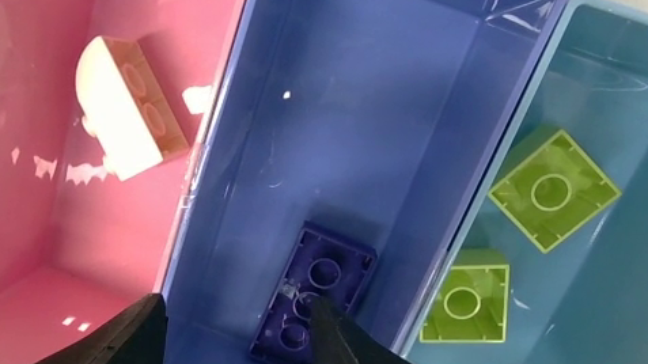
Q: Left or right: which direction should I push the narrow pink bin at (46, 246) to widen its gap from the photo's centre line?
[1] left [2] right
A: [1] left
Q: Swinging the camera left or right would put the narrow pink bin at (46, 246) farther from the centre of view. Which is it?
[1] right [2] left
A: [1] right
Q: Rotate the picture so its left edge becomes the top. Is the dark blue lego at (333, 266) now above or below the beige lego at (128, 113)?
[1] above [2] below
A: [2] below
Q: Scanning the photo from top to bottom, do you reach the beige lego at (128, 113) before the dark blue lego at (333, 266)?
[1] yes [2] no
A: [1] yes
